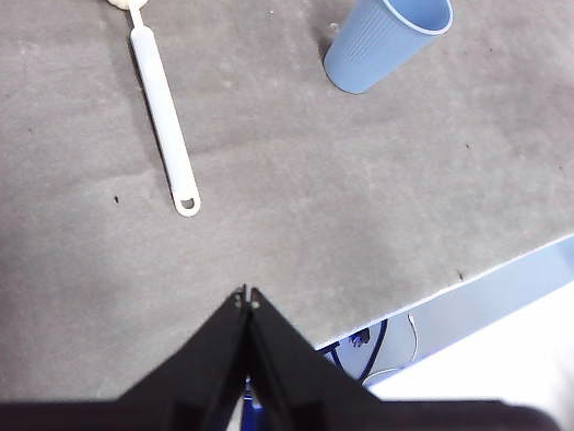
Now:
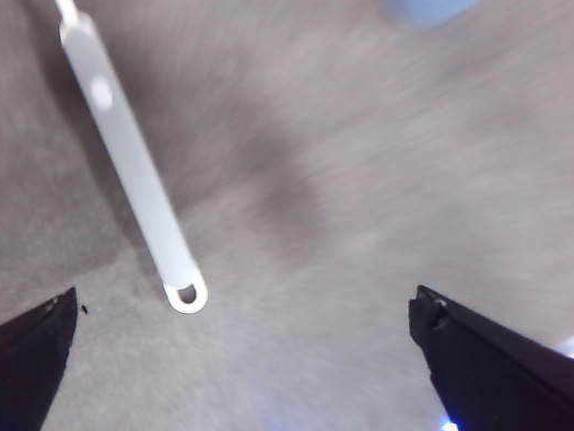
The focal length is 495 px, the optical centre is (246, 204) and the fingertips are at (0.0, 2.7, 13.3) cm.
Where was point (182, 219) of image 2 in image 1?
[188, 161]
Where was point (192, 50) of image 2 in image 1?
[206, 68]
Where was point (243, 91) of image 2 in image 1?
[234, 98]
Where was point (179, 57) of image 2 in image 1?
[197, 69]
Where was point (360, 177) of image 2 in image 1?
[302, 165]
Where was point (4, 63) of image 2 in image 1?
[86, 45]
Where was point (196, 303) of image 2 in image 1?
[192, 210]
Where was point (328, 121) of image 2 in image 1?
[285, 129]
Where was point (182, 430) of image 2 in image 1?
[172, 289]
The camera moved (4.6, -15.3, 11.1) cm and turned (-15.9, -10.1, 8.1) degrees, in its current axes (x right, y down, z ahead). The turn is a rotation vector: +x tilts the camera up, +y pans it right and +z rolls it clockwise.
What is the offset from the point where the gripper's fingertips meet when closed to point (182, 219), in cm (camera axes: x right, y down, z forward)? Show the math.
In image 1: (188, 161)
Lens distortion: small
Without the rotation = (188, 161) rotated by (15.9, 10.1, -8.1) degrees = (259, 19)
Shift in y = 19 - 219 = -200 px
Pixels from centre = 19 - 204 = -185 px
Depth = (focal length * move down - pixels from centre * move ahead) / shift = (495 * (-15.3) - (-185) * 11.1) / (-200) = (-7573.5 - (-2053.5)) / (-200) = -5520 / (-200) = 27.6 cm
Right of the camera = (x - centre x) * depth / focal length = (182 - 246) * 27.6 / 495 = -3.6 cm
Down from the camera = (y - centre y) * depth / focal length = (219 - 204) * 27.6 / 495 = 0.8 cm
From the fingertips = (right, down, depth) - fingertips = (-3.6, 0.8, 27.6) - (0.0, 2.7, 13.3) = (-3.6, -1.9, 14.3) cm
Between the fingers? no
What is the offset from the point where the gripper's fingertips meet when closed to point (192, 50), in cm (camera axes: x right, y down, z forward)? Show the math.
In image 1: (206, 68)
Lens distortion: small
Without the rotation = (206, 68) rotated by (15.9, 10.1, -8.1) degrees = (263, -94)
Shift in y = -94 - 50 = -144 px
Pixels from centre = -94 - 204 = -298 px
Depth = (focal length * move down - pixels from centre * move ahead) / shift = (495 * (-15.3) - (-298) * 11.1) / (-144) = (-7573.5 - (-3307.8)) / (-144) = -4265.7 / (-144) = 29.6 cm
Right of the camera = (x - centre x) * depth / focal length = (192 - 246) * 29.6 / 495 = -3.2 cm
Down from the camera = (y - centre y) * depth / focal length = (50 - 204) * 29.6 / 495 = -9.2 cm
From the fingertips = (right, down, depth) - fingertips = (-3.2, -9.2, 29.6) - (0.0, 2.7, 13.3) = (-3.2, -11.9, 16.3) cm
Between the fingers? no
